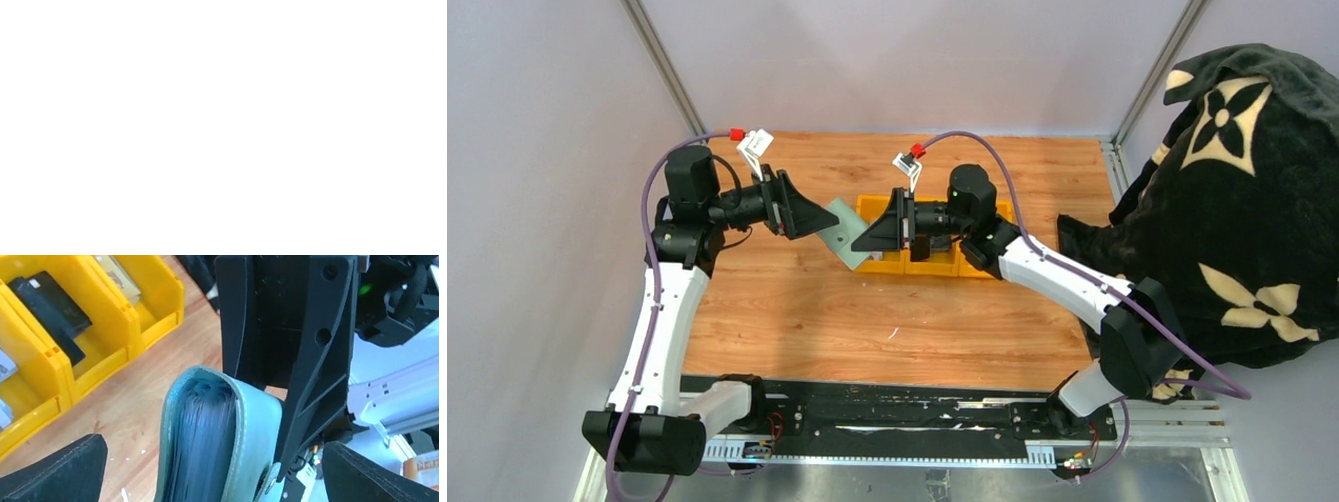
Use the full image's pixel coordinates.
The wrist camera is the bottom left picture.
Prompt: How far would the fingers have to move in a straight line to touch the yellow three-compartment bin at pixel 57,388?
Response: 311 millimetres

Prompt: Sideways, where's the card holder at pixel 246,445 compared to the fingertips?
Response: 13 millimetres right

